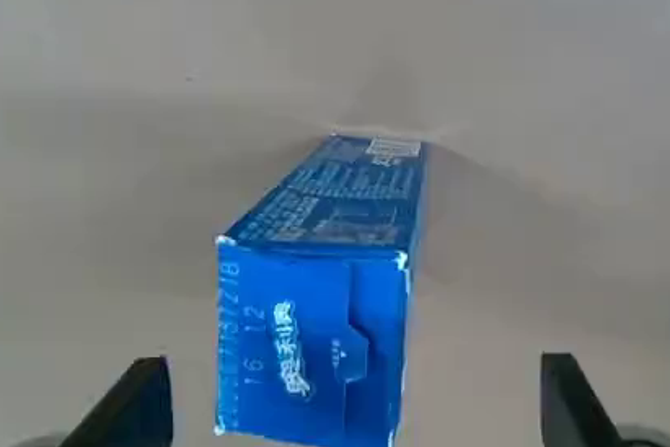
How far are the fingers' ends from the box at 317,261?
1.1 in
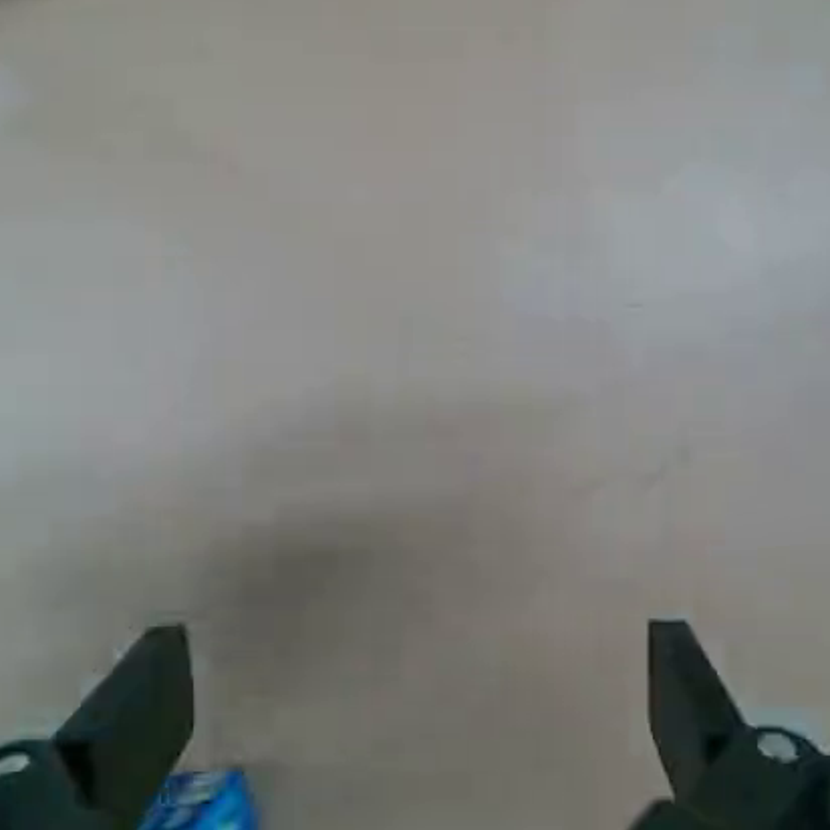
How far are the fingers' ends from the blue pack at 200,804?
17.3 in
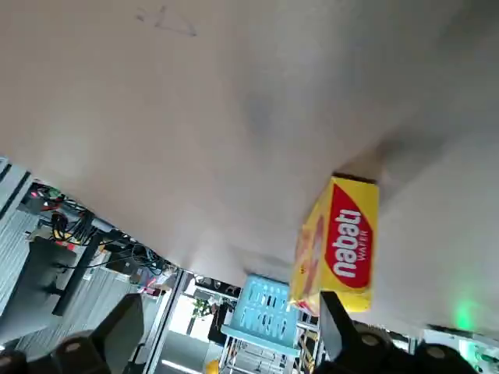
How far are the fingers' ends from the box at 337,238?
3.6 in
